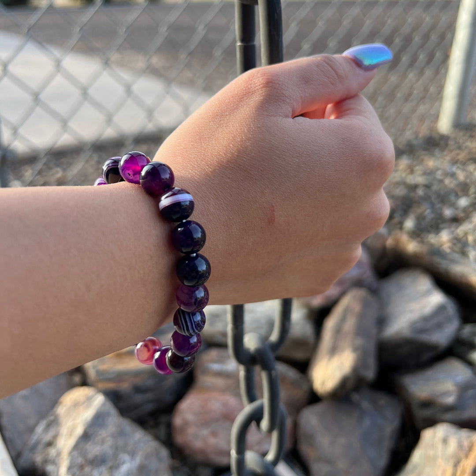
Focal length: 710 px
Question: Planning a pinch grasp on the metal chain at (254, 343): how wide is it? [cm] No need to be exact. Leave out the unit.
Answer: 3

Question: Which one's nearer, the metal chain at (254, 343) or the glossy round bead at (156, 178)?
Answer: glossy round bead

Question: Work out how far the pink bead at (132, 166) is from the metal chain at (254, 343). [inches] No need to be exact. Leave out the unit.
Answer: 5

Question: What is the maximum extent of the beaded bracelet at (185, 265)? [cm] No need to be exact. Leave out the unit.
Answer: 8

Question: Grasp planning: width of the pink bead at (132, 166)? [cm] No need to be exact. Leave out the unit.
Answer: 1

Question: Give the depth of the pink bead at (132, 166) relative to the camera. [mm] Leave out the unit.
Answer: 259

